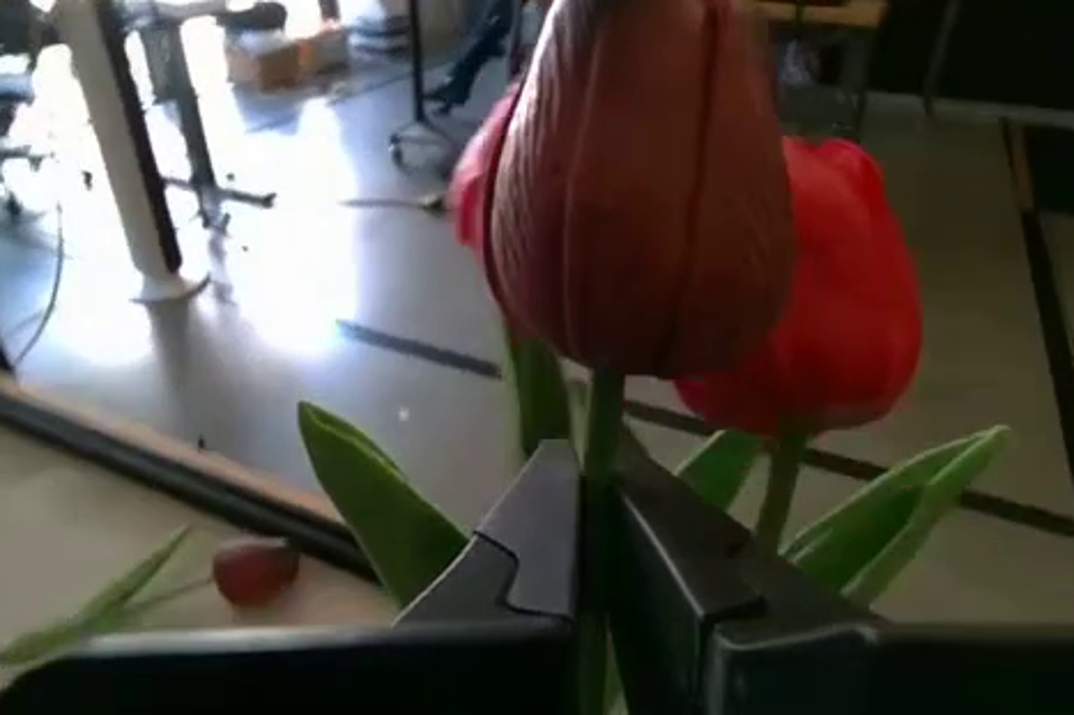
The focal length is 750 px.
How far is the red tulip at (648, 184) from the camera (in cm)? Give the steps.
True span ~ 4.3 cm
Edges: (556, 346), (744, 19)
Apparent span = sqrt((744 - 556)**2 + (346 - 19)**2) = 377 px
Distance = focal length * true span / apparent span = 750 * 4.3 / 377 = 8.6 cm
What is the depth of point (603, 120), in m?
0.082
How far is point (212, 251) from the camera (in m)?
2.781
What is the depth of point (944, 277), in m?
2.729
